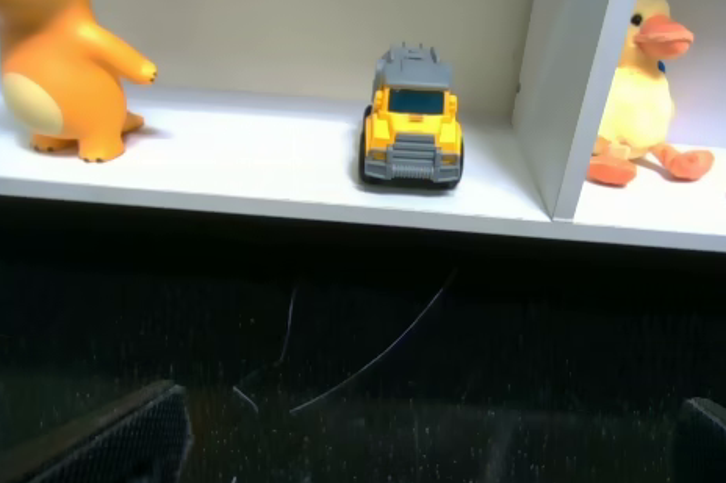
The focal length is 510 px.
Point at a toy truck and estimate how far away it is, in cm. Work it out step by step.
Location: (412, 132)
Opposite edges: (409, 179), (418, 47)
Span in the image = sqrt((418 - 409)^2 + (179 - 47)^2) = 132 px
Physical span: about 8.0 cm
Depth = focal length * physical span / span in the image = 510 * 8.0 / 132 = 30.9 cm
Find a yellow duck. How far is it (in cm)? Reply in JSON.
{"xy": [639, 111], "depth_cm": 34.2}
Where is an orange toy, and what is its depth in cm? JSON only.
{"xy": [64, 60], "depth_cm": 28.2}
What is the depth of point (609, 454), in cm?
27.2
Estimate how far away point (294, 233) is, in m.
0.44
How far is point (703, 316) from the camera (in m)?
0.38
